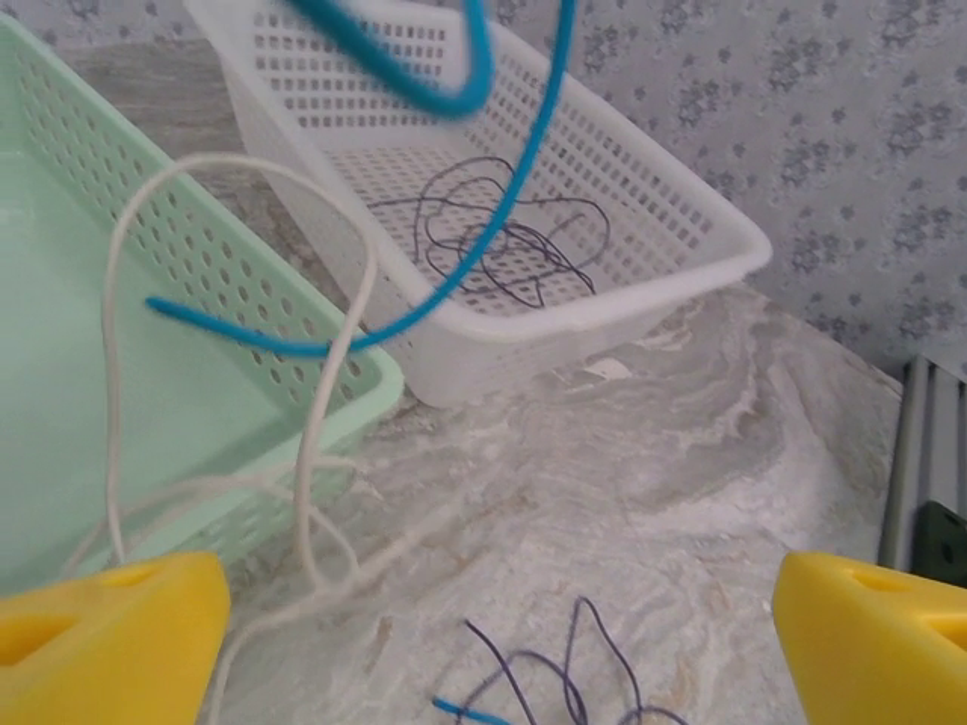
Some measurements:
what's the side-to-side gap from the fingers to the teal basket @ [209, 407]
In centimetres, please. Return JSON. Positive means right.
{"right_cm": -14.2}

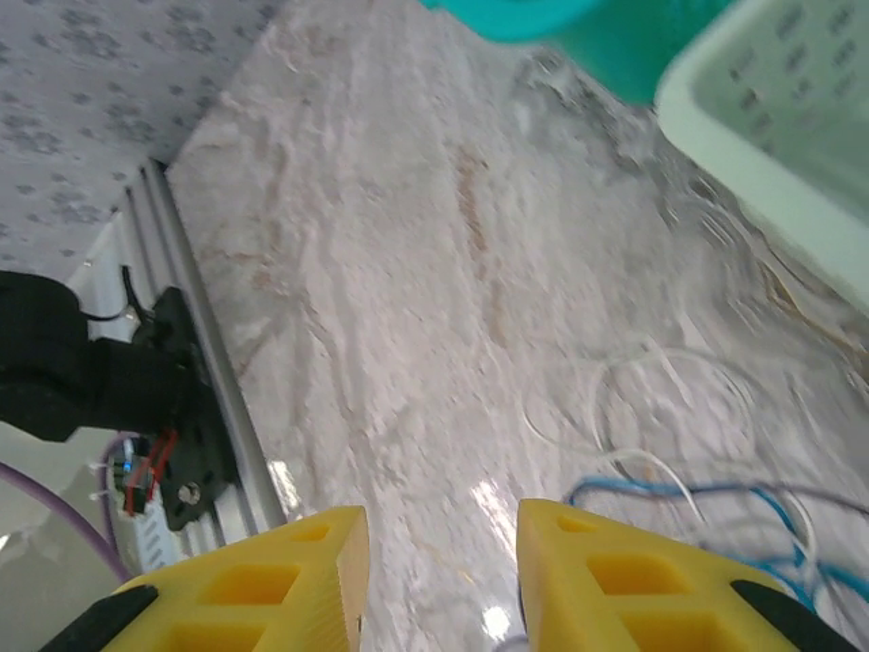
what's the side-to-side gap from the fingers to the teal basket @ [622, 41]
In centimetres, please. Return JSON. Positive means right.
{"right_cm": 6.2}

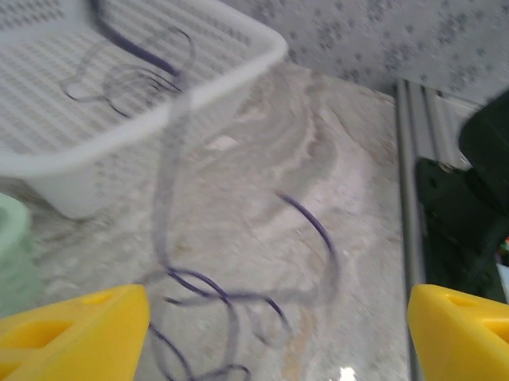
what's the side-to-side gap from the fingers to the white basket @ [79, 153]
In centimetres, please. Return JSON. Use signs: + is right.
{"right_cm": -10.3}

